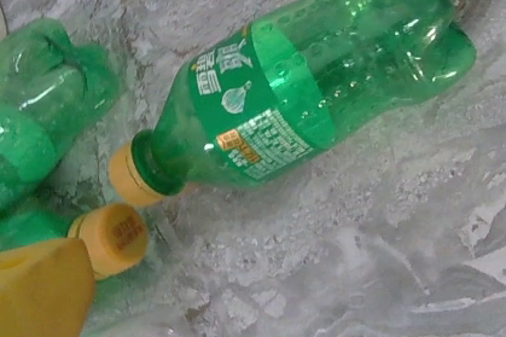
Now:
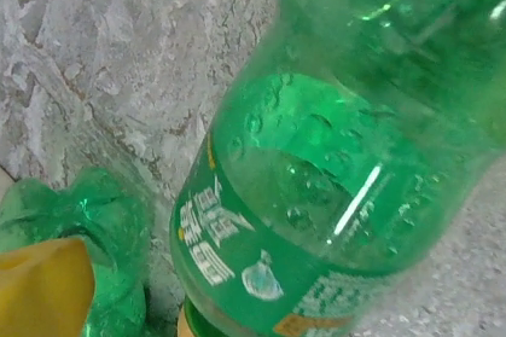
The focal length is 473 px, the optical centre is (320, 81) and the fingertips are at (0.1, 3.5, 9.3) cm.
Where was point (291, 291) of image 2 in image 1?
[247, 112]
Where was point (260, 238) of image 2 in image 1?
[252, 73]
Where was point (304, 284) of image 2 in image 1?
[257, 110]
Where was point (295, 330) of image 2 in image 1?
[228, 145]
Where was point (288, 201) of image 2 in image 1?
[281, 57]
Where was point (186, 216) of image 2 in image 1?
[205, 58]
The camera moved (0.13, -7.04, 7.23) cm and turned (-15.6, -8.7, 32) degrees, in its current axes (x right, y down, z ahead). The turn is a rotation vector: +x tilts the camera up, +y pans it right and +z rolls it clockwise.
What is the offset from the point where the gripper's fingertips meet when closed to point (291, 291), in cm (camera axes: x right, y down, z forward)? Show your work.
Match in image 1: (247, 112)
Lens distortion: small
With the camera's turn undone = (247, 112) rotated by (15.6, 8.7, -32) degrees = (308, 3)
Shift in y = 3 - 291 = -288 px
Pixels from centre = 3 - 81 = -78 px
Depth = (focal length · move down - pixels from centre · move ahead) / shift = (473 · (-7.04) - (-78) · 7.23) / (-288) = (-3329.92 - (-563.94)) / (-288) = -2765.98 / (-288) = 9.6 cm
Right of the camera = (x - centre x) · depth / focal length = (291 - 320) · 9.6 / 473 = -0.6 cm
Down from the camera = (y - centre y) · depth / focal length = (291 - 81) · 9.6 / 473 = 4.3 cm
From the fingertips = (right, down, depth) - fingertips = (-0.6, 4.3, 9.6) - (0.1, 3.5, 9.3) = (-0.7, 0.8, 0.3) cm
If I closed now, would that point be between the fingertips? yes
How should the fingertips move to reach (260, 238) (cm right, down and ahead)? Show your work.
Match in image 1: (252, 73)
Lens distortion: small
With the camera's turn undone = (252, 73) rotated by (15.6, 8.7, -32) degrees = (290, -33)
Shift in y = -33 - 238 = -271 px
Pixels from centre = -33 - 81 = -114 px
Depth = (focal length · move down - pixels from centre · move ahead) / shift = (473 · (-7.04) - (-114) · 7.23) / (-271) = (-3329.92 - (-824.22)) / (-271) = -2505.7 / (-271) = 9.2 cm
Right of the camera = (x - centre x) · depth / focal length = (260 - 320) · 9.2 / 473 = -1.2 cm
Down from the camera = (y - centre y) · depth / focal length = (238 - 81) · 9.2 / 473 = 3.1 cm
From the fingertips = (right, down, depth) - fingertips = (-1.2, 3.1, 9.2) - (0.1, 3.5, 9.3) = (-1.3, -0.4, -0.1) cm
If I closed now, would that point be between the fingertips? yes
